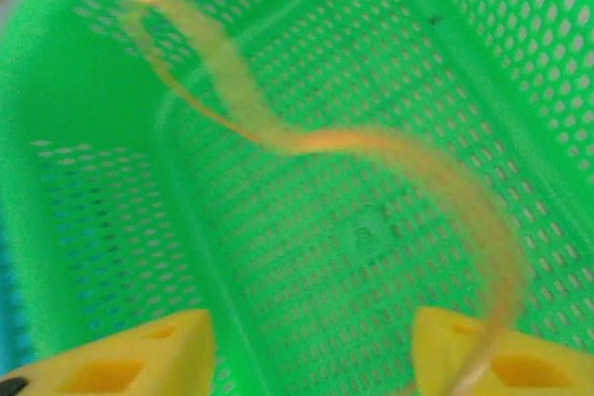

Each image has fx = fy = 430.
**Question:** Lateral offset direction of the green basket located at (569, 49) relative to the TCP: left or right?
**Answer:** Right, that's it.

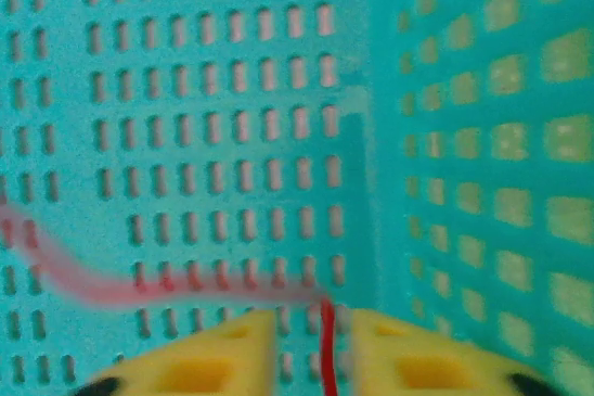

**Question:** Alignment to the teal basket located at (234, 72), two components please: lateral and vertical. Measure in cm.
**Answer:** Approximately 2.3 centimetres to the left and 4.2 centimetres up.

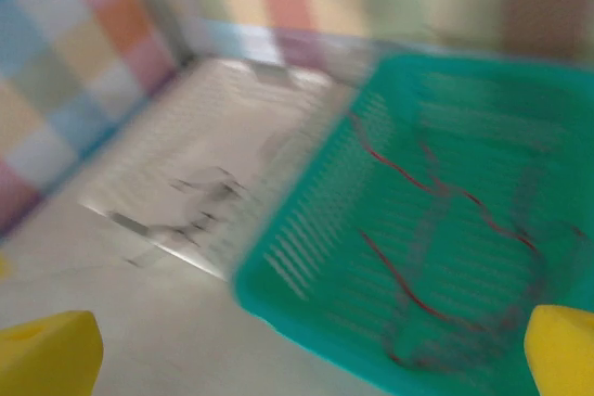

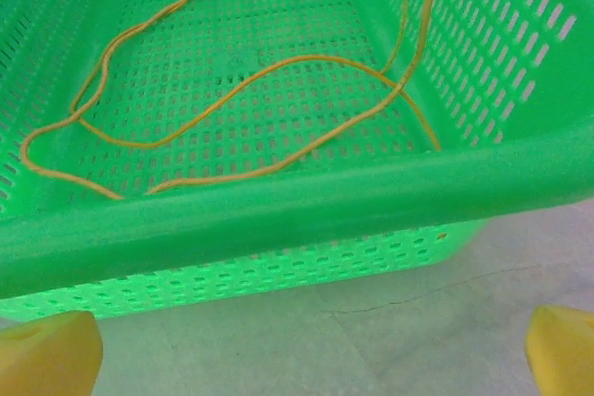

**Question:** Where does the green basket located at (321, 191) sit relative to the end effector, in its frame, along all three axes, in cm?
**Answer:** 0.2 centimetres to the right, 3.4 centimetres up and 0.2 centimetres forward, gripper frame.

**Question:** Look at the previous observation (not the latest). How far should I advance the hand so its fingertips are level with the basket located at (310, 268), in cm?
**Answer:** 28.2 centimetres more.

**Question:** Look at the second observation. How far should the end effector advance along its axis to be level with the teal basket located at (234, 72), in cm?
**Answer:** The teal basket located at (234, 72) is 6.0 centimetres ahead.

